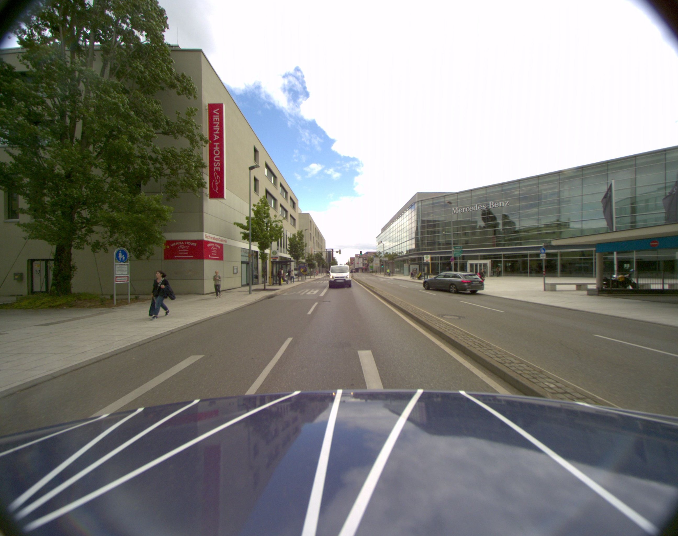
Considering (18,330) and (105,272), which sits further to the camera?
(105,272)

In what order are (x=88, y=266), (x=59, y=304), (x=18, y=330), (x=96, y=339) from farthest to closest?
(x=88, y=266) > (x=59, y=304) > (x=18, y=330) > (x=96, y=339)

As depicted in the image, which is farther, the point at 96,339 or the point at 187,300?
the point at 187,300

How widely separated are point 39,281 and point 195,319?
48.6 ft

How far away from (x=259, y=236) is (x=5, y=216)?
14.7 meters

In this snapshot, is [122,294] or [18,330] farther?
[122,294]

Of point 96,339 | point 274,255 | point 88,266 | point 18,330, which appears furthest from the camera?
point 274,255

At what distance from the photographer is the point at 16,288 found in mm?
14534

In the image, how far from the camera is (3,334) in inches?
261

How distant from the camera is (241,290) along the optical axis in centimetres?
1856

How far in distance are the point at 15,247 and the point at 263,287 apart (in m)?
14.9

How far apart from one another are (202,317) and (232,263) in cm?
1029

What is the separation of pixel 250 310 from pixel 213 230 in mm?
8147

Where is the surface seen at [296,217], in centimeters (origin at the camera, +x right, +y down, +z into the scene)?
(-805, -968, 4362)

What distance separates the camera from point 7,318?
353 inches

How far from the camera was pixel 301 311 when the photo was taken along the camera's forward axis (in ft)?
32.4

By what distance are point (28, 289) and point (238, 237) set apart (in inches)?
487

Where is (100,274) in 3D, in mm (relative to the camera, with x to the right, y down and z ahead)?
(-14702, 215, 14577)

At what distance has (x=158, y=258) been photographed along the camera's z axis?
14598 mm

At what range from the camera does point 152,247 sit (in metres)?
10.9

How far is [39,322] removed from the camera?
8288 mm

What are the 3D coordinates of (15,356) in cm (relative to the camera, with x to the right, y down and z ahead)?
(-676, 177, 495)

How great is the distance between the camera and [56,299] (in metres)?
10.7
